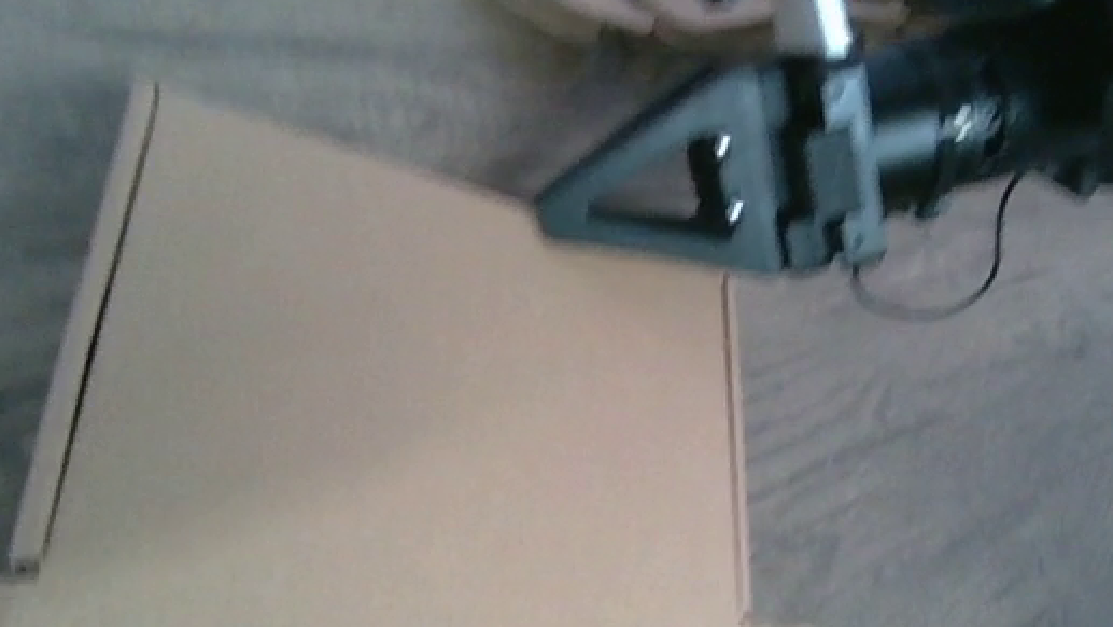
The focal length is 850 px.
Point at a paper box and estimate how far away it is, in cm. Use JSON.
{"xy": [362, 421], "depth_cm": 23.1}
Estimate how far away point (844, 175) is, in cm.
25.6
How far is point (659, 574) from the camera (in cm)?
27.4
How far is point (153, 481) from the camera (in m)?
0.198
